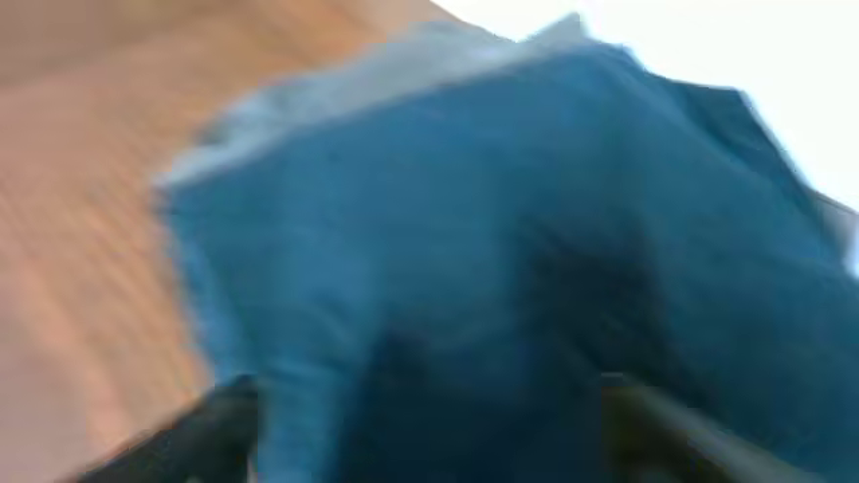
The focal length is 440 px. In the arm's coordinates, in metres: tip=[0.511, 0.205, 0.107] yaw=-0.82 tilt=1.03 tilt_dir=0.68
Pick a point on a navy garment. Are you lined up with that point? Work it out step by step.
Navy garment: at (544, 227)
Going straight down, the gripper lands at: (401, 447)
Offset right in the image ≈ 0.061 m
Offset up in the image ≈ 0.095 m
Image right, in the arm's axes = (cos(yaw), sin(yaw)) = (cos(-0.82), sin(-0.82)) = (0.682, -0.731)
Image up, in the arm's axes = (-sin(yaw), cos(yaw)) = (0.731, 0.682)
Move = offset right · image right + offset up · image up = 0.061 · (0.682, -0.731) + 0.095 · (0.731, 0.682) = (0.111, 0.020) m
Target = tip + move = (0.511, 0.205) + (0.111, 0.020) = (0.622, 0.225) m
Distance to move = √(0.111² + 0.020²) = 0.113 m
Lined up (within 0.02 m)? 0.113 ≥ 0.02, so no
